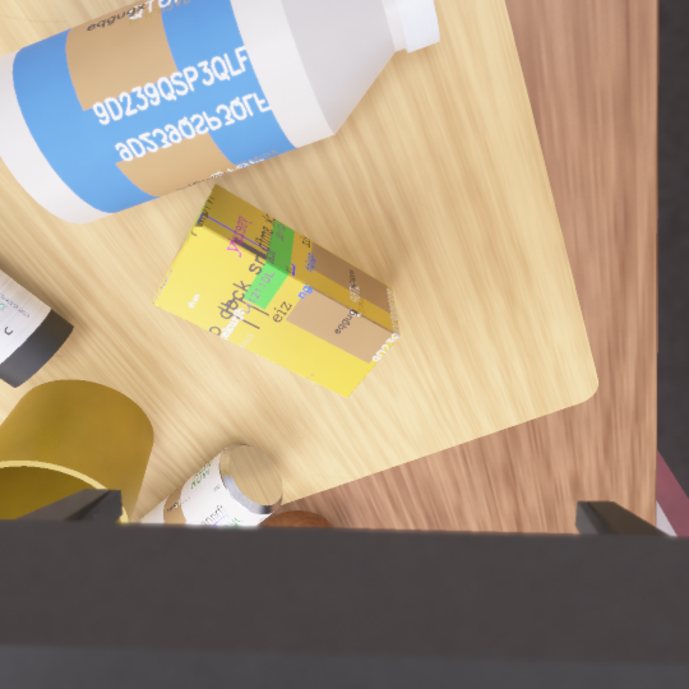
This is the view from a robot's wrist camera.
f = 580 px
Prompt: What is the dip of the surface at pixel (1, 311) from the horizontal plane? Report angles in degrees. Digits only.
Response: 57

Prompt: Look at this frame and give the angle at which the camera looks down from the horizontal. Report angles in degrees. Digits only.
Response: 55

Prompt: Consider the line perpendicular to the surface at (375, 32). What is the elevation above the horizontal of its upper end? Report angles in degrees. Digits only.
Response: 57

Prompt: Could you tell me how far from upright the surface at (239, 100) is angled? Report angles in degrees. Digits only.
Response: 82

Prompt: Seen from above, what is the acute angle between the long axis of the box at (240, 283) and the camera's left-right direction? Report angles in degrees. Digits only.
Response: 33

